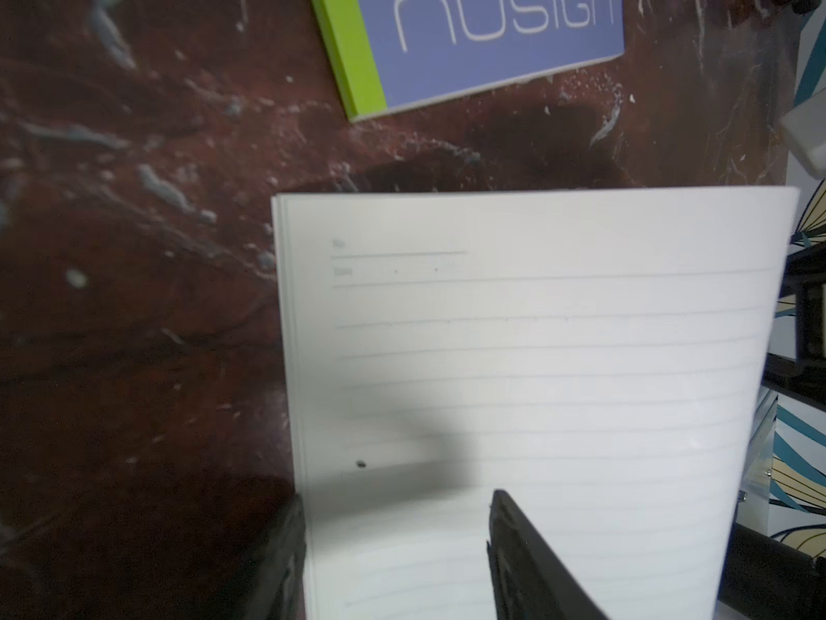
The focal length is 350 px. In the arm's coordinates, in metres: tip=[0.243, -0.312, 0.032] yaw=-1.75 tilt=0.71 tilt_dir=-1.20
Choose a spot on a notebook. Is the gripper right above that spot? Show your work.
Notebook: pixel (526, 343)
Going straight down, the gripper lands at: (377, 487)
Gap right in the picture ≈ 0.036 m
Gap up in the picture ≈ 0.040 m
Picture right, in the arm's axes = (cos(yaw), sin(yaw)) = (cos(-1.75), sin(-1.75)) = (-0.178, -0.984)
Picture up, in the arm's axes = (-sin(yaw), cos(yaw)) = (0.984, -0.178)
Move = gap right * picture right + gap up * picture up = 0.036 * (-0.178, -0.984) + 0.040 * (0.984, -0.178) = (0.033, -0.043) m
Goal = tip + move = (0.243, -0.312) + (0.033, -0.043) = (0.276, -0.355) m
Distance to move = sqrt(0.033^2 + (-0.043)^2) = 0.054 m
Lined up (within 0.02 m)? 0.054 >= 0.02, so no
